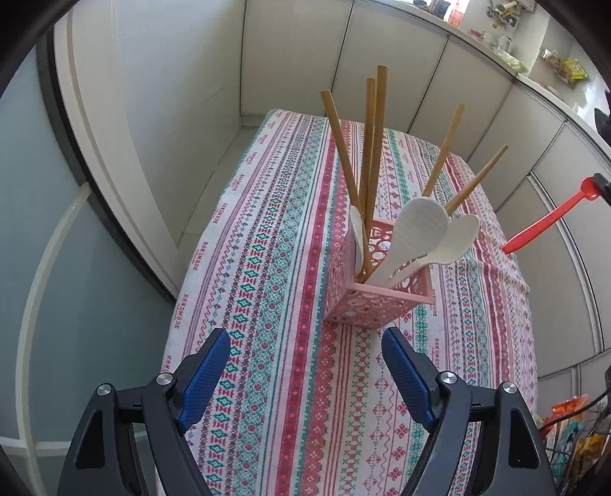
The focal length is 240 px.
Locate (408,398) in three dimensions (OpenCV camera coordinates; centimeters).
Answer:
(4.0, 5.1, 7.6)

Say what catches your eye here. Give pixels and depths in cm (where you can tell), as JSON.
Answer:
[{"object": "red spoon", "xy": [550, 221]}, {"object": "pink perforated holder", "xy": [376, 293], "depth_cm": 16.7}, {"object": "patterned tablecloth", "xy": [290, 267], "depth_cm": 27.8}]

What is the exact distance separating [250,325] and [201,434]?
130 millimetres

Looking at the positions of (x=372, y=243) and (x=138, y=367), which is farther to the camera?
(x=138, y=367)

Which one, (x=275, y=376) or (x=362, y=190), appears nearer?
(x=362, y=190)

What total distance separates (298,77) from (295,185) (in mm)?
769

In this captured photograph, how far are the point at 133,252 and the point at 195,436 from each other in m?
0.238

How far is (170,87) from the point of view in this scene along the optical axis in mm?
350

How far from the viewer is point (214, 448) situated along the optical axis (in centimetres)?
16.7

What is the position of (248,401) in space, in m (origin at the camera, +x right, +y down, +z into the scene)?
(-0.057, 0.131, 0.200)

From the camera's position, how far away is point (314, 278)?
277 millimetres

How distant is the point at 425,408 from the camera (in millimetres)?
61

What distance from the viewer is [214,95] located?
59.0 cm

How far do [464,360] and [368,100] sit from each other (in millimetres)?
327

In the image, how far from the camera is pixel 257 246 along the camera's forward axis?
28.4 centimetres

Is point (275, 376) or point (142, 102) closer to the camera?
point (275, 376)

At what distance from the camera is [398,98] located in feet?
2.529

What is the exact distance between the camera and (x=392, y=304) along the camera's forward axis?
189 mm
